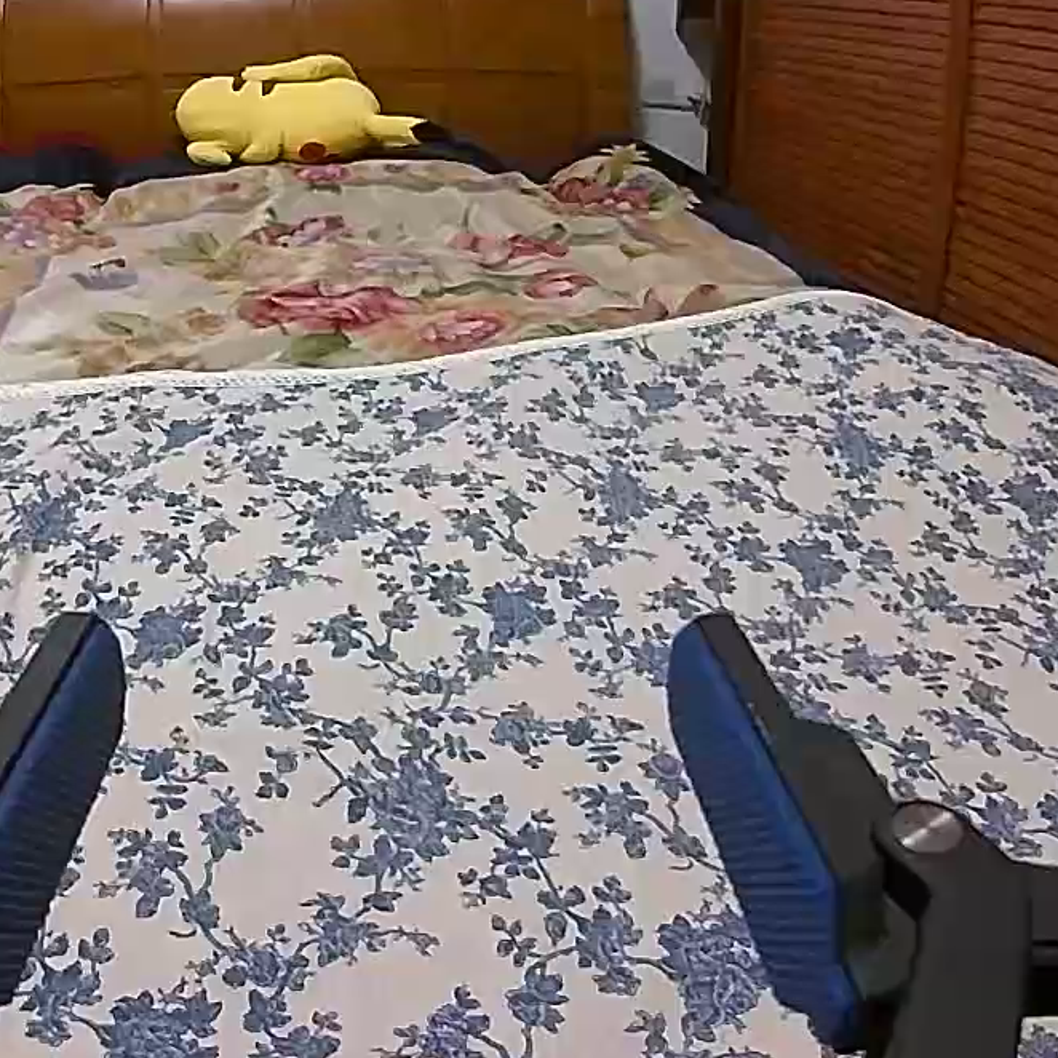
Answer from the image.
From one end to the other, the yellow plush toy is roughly 0.37 metres.
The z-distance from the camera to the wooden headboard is 1.98 metres.
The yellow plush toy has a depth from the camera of 1.79 metres.
